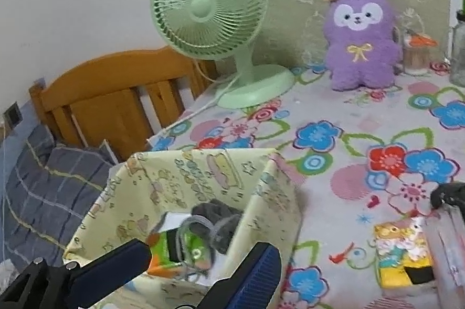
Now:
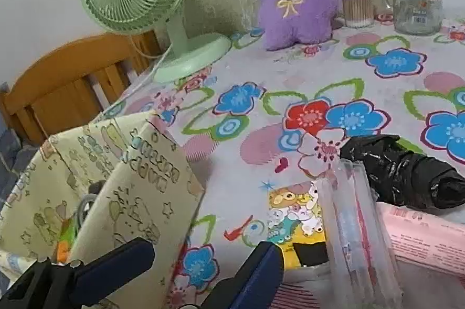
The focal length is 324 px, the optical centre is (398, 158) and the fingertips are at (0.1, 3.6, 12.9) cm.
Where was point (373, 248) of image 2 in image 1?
out of view
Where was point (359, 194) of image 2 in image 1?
[460, 231]
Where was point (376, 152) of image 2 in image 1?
[462, 198]
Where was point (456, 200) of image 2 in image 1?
out of view
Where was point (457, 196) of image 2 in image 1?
out of view
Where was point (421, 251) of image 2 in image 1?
out of view
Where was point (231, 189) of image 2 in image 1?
[329, 220]
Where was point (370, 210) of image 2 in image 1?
out of view
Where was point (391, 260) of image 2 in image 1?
out of view
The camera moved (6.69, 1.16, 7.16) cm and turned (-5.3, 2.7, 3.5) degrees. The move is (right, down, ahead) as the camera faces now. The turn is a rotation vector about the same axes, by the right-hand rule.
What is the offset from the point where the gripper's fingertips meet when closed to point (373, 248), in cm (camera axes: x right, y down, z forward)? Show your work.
In image 1: out of view, so can't triangulate
Depth ≈ 17.6 cm
Right of the camera = (x - centre x) × depth / focal length = (373 - 398) × 17.6 / 324 = -1.4 cm
Down from the camera = (y - centre y) × depth / focal length = (248 - 158) × 17.6 / 324 = 4.9 cm
From the fingertips = (right, down, depth) - fingertips = (-1.4, 4.9, 17.6) - (0.1, 3.6, 12.9) = (-1.5, 1.3, 4.7) cm
Would closing now pinch that exact spot? no
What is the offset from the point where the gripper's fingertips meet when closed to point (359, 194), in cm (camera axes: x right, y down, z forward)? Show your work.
In image 1: (460, 231)
Lens distortion: small
Without the rotation = (460, 231) rotated by (5.3, -2.7, -3.5) degrees = (447, 196)
Shift in x = 447 - 359 = 88 px
Pixels from centre = 447 - 398 = 49 px
Depth = (focal length × move right - pixels from centre × move ahead) / shift = (324 × 6.69 - 49 × 7.16) / 88 = (2167.56 - 350.84) / 88 = 1816.72 / 88 = 20.6 cm
Right of the camera = (x - centre x) × depth / focal length = (359 - 398) × 20.6 / 324 = -2.5 cm
Down from the camera = (y - centre y) × depth / focal length = (194 - 158) × 20.6 / 324 = 2.3 cm
From the fingertips = (right, down, depth) - fingertips = (-2.5, 2.3, 20.6) - (0.1, 3.6, 12.9) = (-2.6, -1.3, 7.7) cm
Would closing now pinch that exact spot? no
